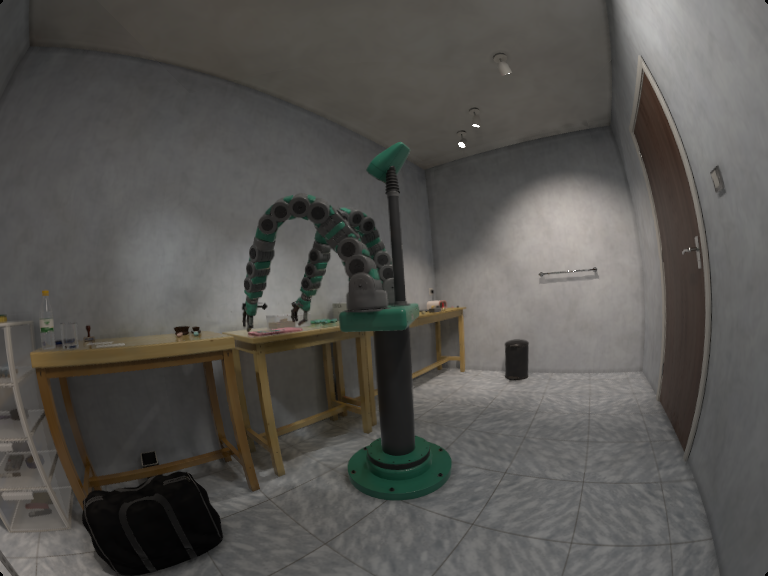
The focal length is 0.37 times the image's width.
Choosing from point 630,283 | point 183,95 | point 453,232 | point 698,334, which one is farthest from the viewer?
point 453,232

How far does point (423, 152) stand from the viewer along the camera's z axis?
298.6 cm

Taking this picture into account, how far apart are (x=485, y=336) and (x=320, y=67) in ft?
9.759

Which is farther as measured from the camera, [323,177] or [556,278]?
[556,278]

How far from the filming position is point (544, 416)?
64.66 inches

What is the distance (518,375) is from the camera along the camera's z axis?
2505 mm

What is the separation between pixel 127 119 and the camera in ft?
3.173

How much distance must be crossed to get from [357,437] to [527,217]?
2.589 meters

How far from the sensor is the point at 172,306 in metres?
1.255

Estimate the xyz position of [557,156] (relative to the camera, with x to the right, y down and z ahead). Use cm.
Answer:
(181.8, -137.8, 241.5)

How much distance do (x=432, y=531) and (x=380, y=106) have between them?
9.113 ft

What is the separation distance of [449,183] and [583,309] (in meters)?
2.084

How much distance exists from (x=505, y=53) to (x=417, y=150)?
1.621 metres

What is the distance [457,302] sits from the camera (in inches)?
127.46

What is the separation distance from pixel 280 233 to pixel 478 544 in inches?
79.05

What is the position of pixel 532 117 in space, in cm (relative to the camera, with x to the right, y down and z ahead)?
(141.0, -161.9, 214.5)

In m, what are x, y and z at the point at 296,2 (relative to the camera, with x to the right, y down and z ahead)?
(-0.470, -1.535, 0.947)

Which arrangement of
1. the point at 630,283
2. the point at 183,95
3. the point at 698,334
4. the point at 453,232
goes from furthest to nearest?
the point at 453,232
the point at 630,283
the point at 183,95
the point at 698,334

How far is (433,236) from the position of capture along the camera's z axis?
3.420m

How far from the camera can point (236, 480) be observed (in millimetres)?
1117

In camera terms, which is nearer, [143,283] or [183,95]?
[143,283]

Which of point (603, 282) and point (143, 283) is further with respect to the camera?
point (603, 282)

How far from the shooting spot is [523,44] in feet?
4.135
